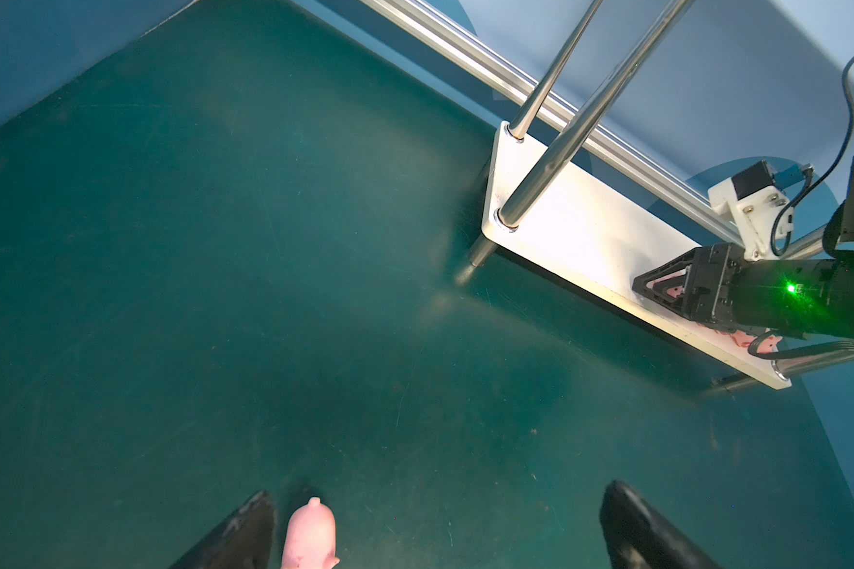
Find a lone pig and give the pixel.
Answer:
[310, 538]
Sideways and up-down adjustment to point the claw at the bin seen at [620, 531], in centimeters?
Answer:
Not found
